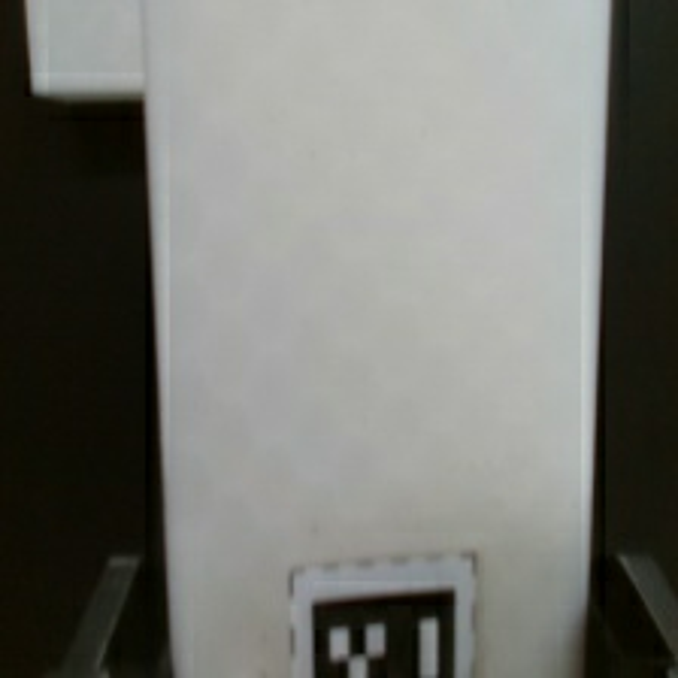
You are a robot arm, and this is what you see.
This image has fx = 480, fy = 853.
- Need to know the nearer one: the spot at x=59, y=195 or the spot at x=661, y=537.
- The spot at x=59, y=195.
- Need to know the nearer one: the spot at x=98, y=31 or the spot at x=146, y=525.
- The spot at x=98, y=31.
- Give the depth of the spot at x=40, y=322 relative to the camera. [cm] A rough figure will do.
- Around 22 cm.
